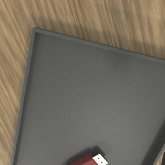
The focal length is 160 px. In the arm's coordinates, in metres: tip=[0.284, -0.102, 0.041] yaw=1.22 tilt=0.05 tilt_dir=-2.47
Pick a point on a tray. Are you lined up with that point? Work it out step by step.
Tray: at (92, 103)
Going straight down, the gripper lands at: (74, 112)
Error right in the picture: about 0.017 m
Error up in the picture: about 0.009 m
Picture right, in the arm's axes = (cos(yaw), sin(yaw)) = (cos(1.22), sin(1.22)) = (0.344, 0.939)
Picture up, in the arm's axes = (-sin(yaw), cos(yaw)) = (-0.939, 0.344)
Move = error right * picture right + error up * picture up = 0.017 * (0.344, 0.939) + 0.009 * (-0.939, 0.344) = (-0.003, 0.019) m
Target = tip + move = (0.284, -0.102) + (-0.003, 0.019) = (0.281, -0.083) m
Distance to move = sqrt((-0.003)^2 + 0.019^2) = 0.019 m
Lined up (within 0.02 m)? 0.019 < 0.02, so yes
